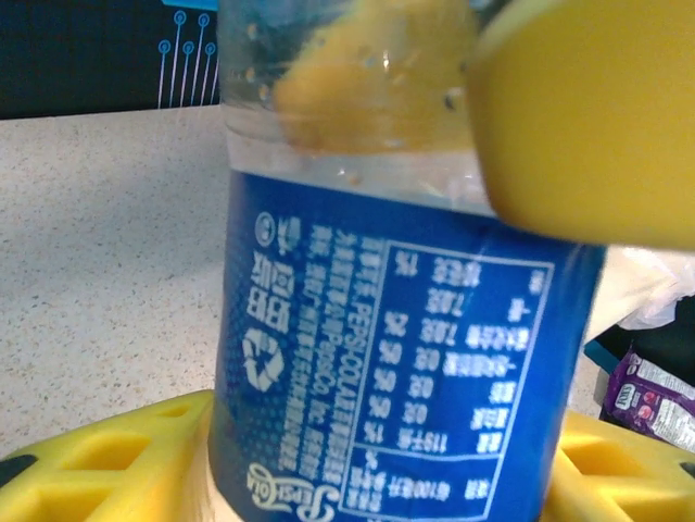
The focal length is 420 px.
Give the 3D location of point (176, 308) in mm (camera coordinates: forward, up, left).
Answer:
(387, -44, 157)

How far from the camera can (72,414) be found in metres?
0.293

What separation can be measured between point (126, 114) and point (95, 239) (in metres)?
0.249

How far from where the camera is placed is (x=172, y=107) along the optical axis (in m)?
0.631

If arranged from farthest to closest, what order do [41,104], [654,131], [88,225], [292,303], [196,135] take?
[196,135] → [41,104] → [88,225] → [292,303] → [654,131]

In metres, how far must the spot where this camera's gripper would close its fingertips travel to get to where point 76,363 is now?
0.309

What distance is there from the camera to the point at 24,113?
489 millimetres

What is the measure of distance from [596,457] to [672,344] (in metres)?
0.657

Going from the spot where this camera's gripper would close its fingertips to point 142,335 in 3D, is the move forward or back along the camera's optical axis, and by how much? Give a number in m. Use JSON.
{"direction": "forward", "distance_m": 0.262}

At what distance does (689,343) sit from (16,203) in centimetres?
81.3

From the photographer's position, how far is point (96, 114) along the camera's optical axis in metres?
0.542

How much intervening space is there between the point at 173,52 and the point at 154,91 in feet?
0.198

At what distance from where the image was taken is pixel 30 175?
430 millimetres

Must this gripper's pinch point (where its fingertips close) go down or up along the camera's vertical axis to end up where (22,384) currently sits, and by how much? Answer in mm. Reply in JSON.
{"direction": "down", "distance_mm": 53}

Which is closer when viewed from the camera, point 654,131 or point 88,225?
point 654,131

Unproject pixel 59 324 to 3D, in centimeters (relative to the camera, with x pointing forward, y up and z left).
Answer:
(33.4, -5.1, 23.0)

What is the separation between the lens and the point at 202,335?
378mm

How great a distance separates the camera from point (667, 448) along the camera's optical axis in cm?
6.6

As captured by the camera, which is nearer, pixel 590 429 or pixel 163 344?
pixel 590 429

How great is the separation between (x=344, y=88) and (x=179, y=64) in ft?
2.137

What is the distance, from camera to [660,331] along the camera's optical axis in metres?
0.582

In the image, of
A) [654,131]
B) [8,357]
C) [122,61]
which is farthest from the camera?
[122,61]

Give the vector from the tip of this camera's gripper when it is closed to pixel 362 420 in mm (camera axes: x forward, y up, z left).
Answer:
(-42, 15, -1)

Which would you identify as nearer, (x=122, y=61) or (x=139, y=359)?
(x=139, y=359)

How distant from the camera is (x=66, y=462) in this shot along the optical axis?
0.063 meters

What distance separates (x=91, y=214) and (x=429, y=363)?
465 mm

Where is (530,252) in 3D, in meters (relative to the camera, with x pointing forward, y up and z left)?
(0.048, 0.001, -0.021)
